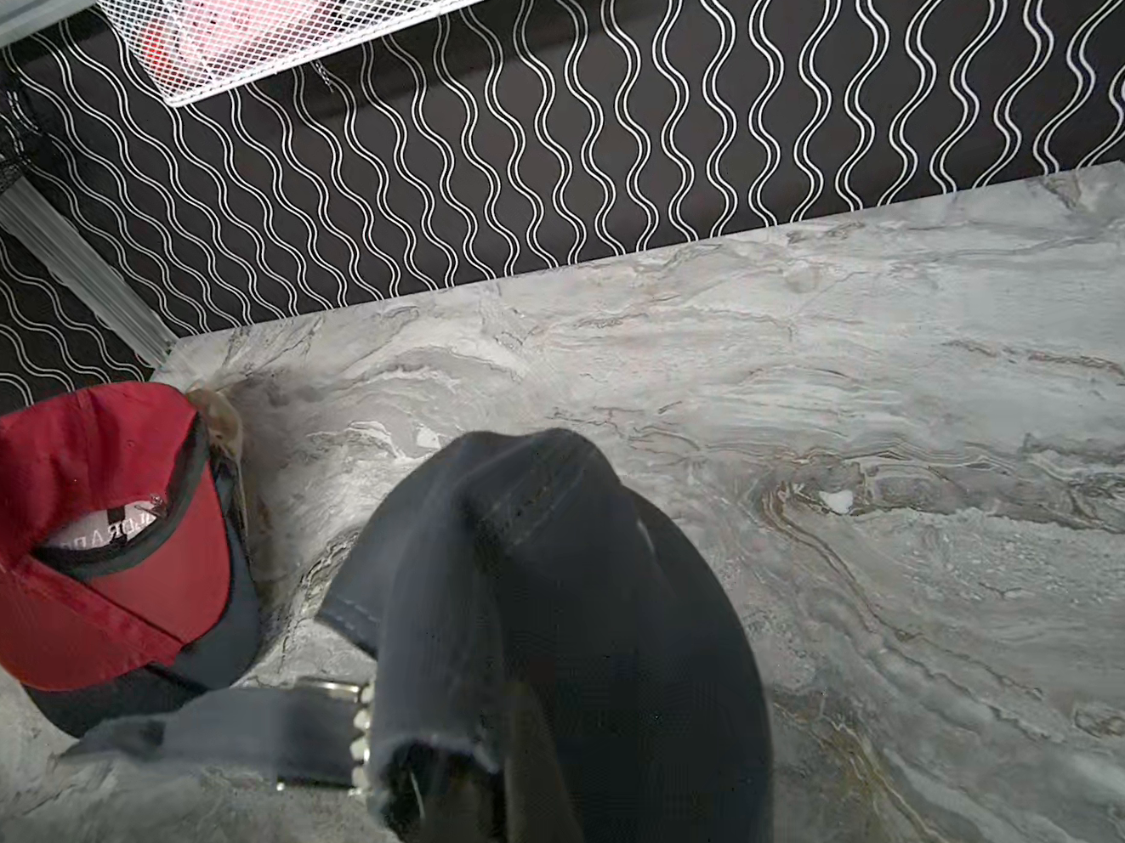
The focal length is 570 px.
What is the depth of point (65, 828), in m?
0.447
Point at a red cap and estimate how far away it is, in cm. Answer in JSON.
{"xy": [82, 455], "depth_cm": 48.4}
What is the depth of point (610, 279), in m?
0.651
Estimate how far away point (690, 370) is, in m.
0.534
